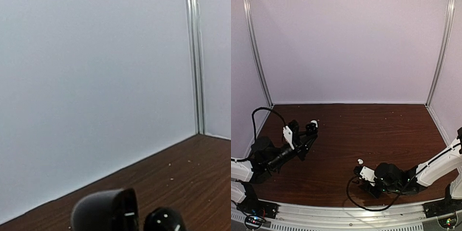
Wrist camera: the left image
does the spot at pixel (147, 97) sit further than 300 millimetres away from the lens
Yes.
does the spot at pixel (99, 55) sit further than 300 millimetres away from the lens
Yes.
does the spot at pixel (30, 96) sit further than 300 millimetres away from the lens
Yes.
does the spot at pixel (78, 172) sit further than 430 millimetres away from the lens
Yes.
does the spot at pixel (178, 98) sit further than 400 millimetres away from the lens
Yes.
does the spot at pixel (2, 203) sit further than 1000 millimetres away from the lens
No.
